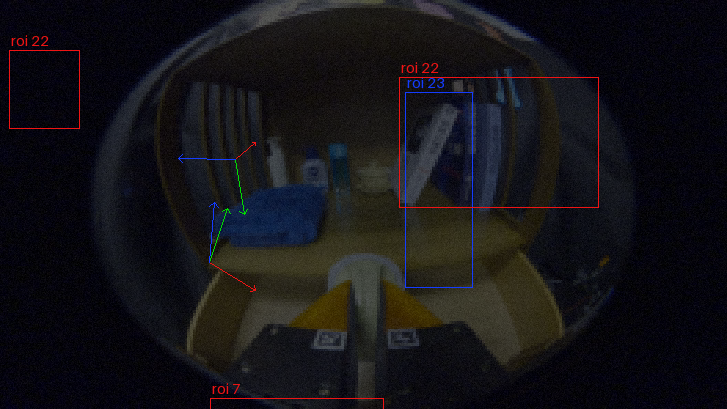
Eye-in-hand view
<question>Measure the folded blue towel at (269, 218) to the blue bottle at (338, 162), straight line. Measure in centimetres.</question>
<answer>22.1 centimeters</answer>
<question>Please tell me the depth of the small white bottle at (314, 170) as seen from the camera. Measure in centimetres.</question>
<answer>42.1 centimeters</answer>
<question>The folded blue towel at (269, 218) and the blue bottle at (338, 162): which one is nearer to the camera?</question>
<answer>The folded blue towel</answer>
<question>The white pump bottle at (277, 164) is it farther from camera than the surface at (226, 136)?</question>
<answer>Yes</answer>
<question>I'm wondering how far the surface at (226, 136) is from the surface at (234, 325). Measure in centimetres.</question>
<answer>39.9 centimeters</answer>
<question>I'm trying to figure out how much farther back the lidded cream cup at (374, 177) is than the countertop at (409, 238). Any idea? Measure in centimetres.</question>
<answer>12.4 centimeters</answer>
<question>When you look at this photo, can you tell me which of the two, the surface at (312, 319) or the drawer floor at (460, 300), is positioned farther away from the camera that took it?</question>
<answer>The drawer floor at (460, 300)</answer>
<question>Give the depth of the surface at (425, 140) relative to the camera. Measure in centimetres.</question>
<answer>33.0 centimeters</answer>
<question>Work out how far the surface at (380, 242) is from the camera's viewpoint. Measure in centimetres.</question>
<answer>27.3 centimeters</answer>
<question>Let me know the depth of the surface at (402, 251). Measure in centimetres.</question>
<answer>25.0 centimeters</answer>
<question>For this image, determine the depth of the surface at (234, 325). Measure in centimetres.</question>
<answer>19.5 centimeters</answer>
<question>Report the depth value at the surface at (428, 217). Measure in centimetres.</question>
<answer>33.8 centimeters</answer>
